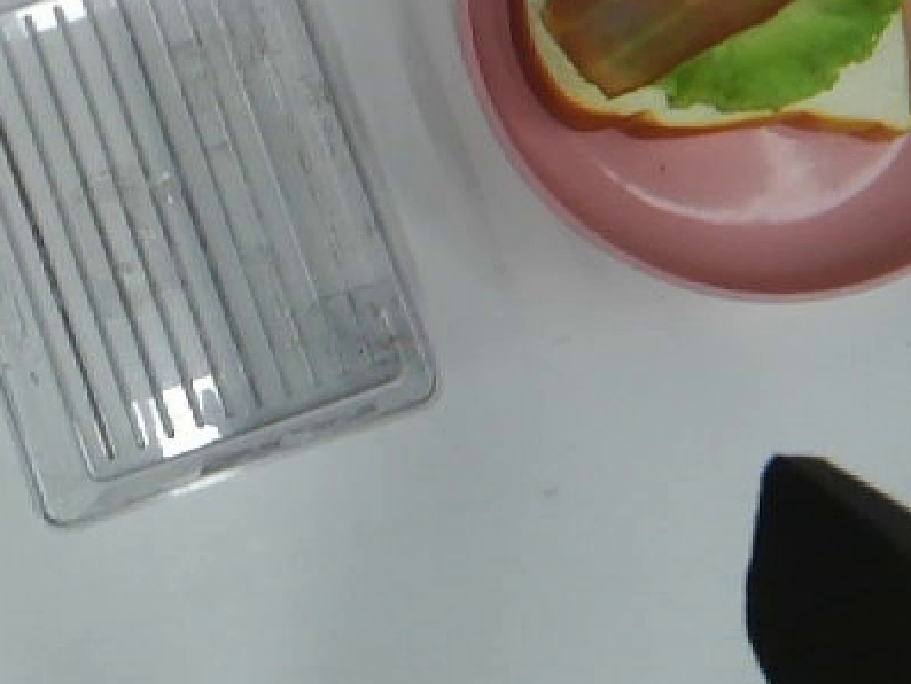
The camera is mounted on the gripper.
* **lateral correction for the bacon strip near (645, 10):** 11 cm right.
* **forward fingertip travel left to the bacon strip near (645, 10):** 28 cm.
